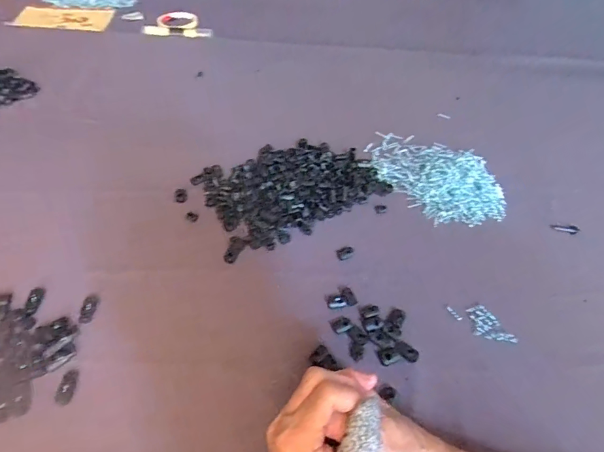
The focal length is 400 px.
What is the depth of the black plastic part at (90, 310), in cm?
43.8
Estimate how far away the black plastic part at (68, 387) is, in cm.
38.8
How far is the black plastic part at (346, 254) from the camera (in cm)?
50.2
